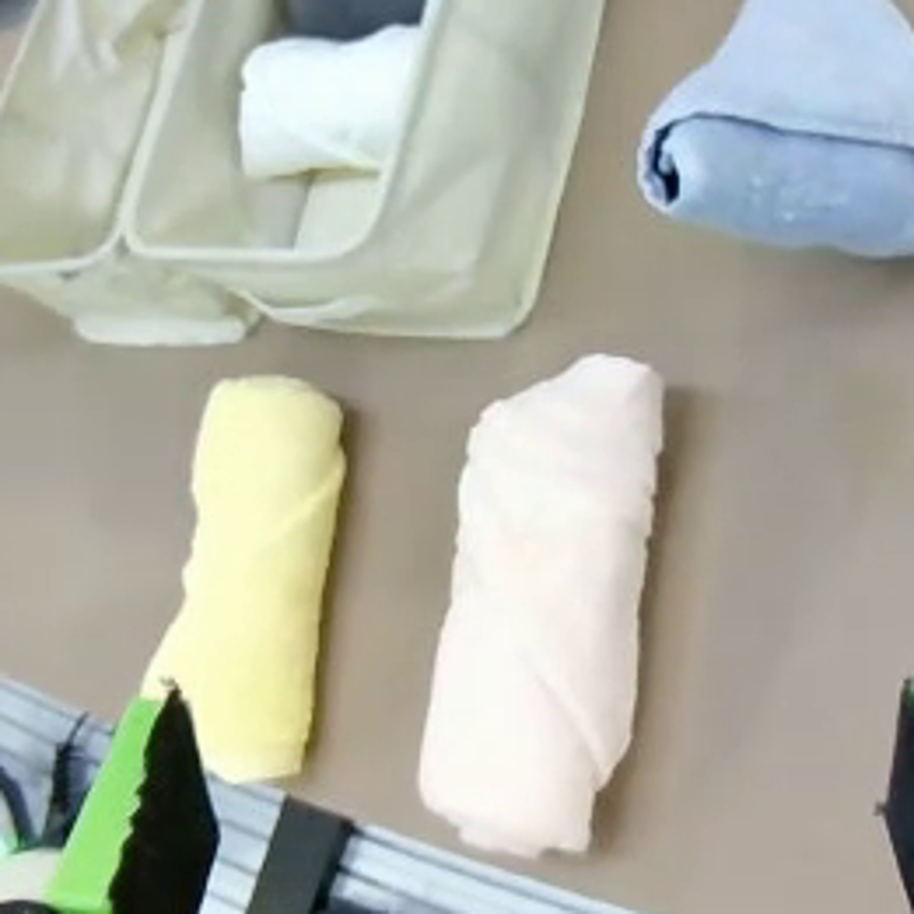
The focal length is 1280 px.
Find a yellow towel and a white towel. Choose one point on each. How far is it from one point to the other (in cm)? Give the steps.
Yellow towel: pixel (236, 649), depth ≈ 68.1 cm
White towel: pixel (534, 702), depth ≈ 56.9 cm
Gap in the image plane ≈ 16.9 cm
Depth gap = 68.1 - 56.9 = 11.2 cm
Distance = sqrt(gap in the image plane^2 + depth gap^2) = sqrt(16.9^2 + 11.2^2) = 20.3 cm
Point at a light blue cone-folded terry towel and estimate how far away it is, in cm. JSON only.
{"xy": [821, 131], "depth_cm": 50.9}
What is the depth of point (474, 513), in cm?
61.4
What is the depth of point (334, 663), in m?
0.72
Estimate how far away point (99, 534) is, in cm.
87.8
